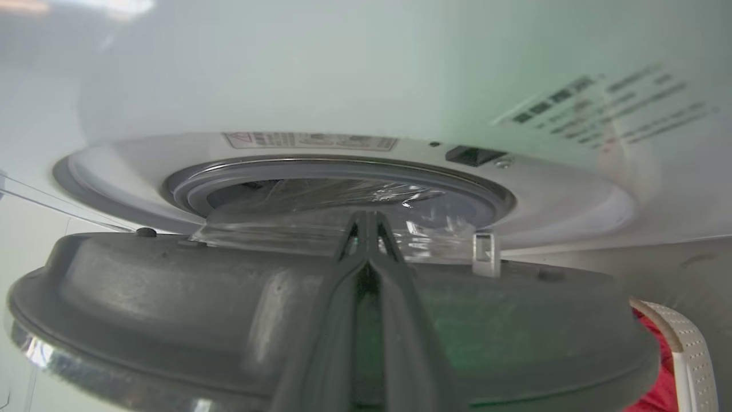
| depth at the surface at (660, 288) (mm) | 400 |
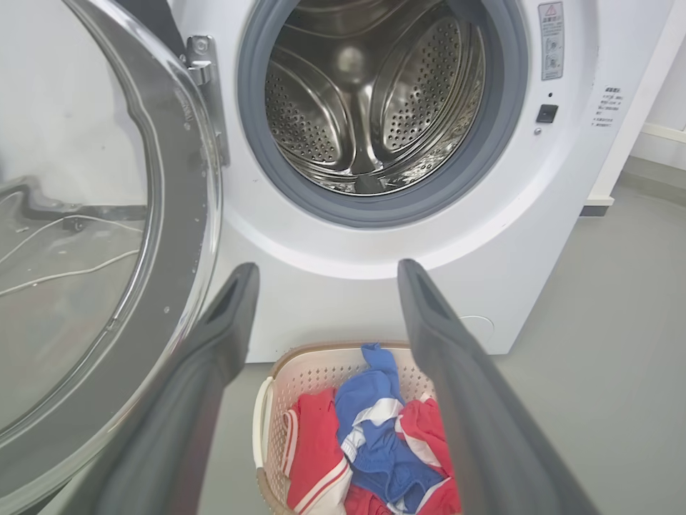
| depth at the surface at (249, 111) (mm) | 407 |
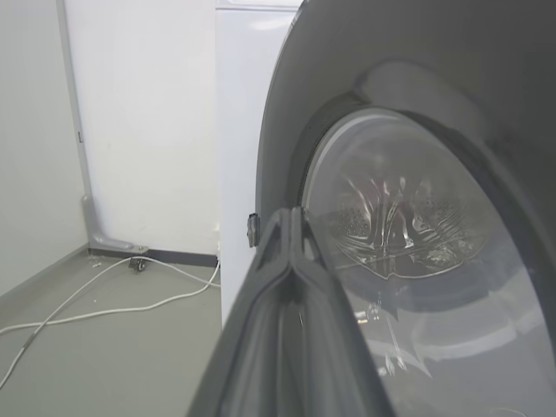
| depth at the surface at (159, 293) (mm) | 1116 |
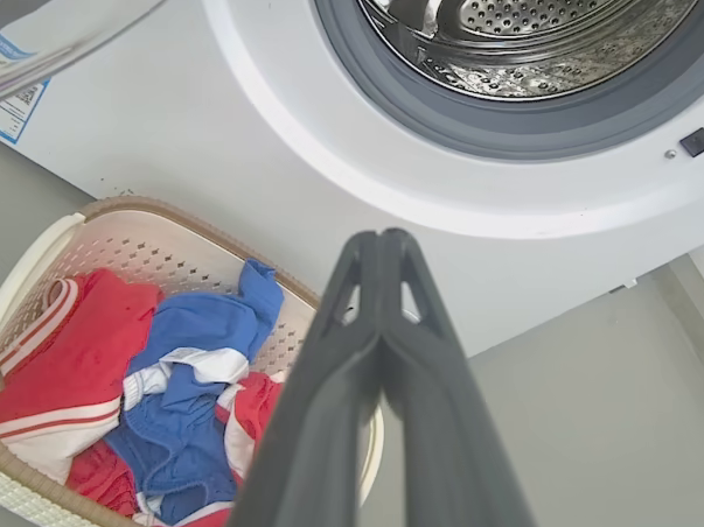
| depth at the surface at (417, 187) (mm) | 540 |
